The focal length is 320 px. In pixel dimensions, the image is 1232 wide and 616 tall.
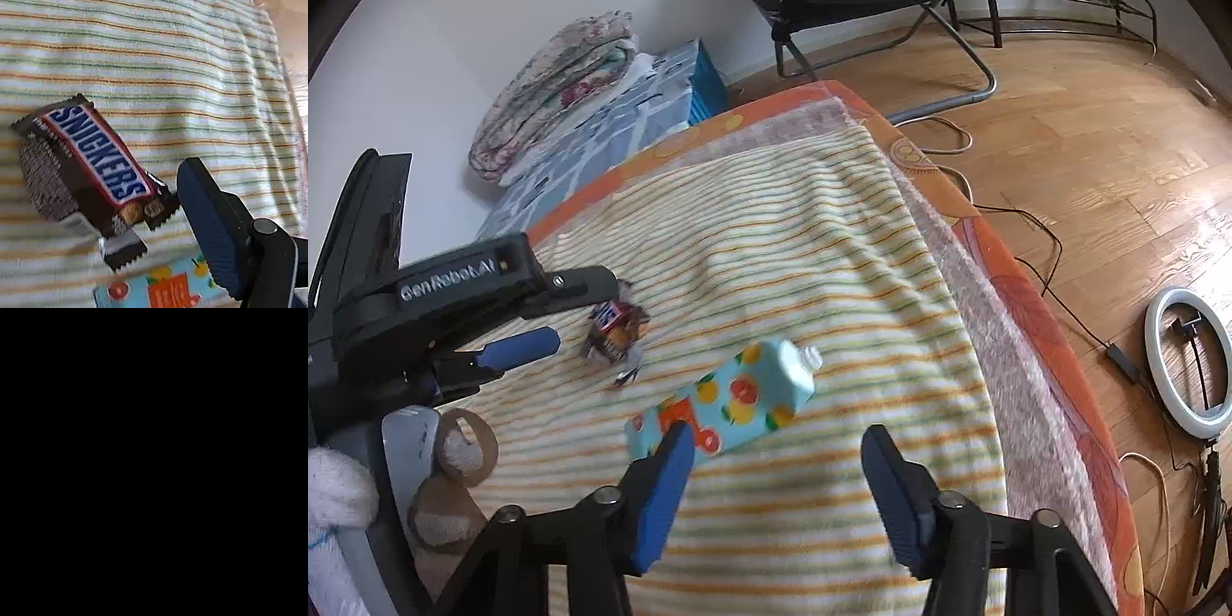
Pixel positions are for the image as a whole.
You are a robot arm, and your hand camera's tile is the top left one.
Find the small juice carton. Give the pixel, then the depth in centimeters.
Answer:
(155, 297), 16.3 centimeters

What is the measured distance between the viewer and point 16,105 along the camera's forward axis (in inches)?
5.64

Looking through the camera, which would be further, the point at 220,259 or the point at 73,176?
the point at 73,176

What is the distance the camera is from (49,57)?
155 mm

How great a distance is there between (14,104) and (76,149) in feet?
0.132

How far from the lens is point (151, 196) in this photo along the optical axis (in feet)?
0.469

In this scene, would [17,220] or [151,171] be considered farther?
[151,171]

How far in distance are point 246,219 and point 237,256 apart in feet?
0.045

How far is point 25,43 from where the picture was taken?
0.490 feet

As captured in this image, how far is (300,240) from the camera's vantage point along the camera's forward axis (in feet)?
0.283

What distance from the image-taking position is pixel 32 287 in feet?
0.446

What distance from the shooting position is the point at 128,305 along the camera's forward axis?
15.7cm

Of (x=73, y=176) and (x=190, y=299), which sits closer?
(x=73, y=176)

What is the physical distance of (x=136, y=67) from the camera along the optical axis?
0.182 m

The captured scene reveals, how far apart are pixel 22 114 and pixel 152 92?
0.076m

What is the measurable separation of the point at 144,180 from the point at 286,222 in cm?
15.5

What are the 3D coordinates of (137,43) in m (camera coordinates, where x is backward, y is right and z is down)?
(-0.185, -0.009, -0.066)

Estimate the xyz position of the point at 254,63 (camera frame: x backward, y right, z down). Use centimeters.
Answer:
(-24.6, 8.3, -6.8)
